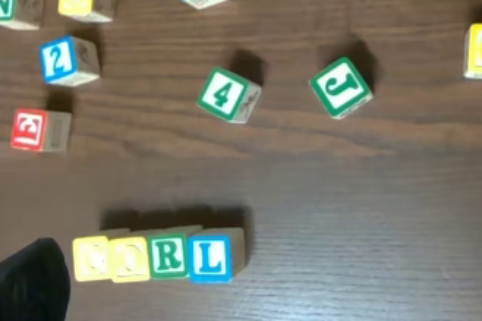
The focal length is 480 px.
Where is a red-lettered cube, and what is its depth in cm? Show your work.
Location: (40, 126)
Endpoints: (38, 152), (43, 111)
Size in the image = √((43 - 38)² + (152 - 111)²) = 41 px
Physical size ≈ 3.1 cm
Depth = focal length · physical size / size in the image = 480 · 3.1 / 41 = 36.3 cm
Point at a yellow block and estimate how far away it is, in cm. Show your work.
Location: (128, 248)
Endpoints: (126, 238), (131, 282)
Size in the image = √((131 - 126)² + (282 - 238)²) = 44 px
Physical size ≈ 3.0 cm
Depth = focal length · physical size / size in the image = 480 · 3.0 / 44 = 32.7 cm
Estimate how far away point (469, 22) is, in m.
0.323
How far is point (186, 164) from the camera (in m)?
0.361
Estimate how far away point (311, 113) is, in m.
0.343
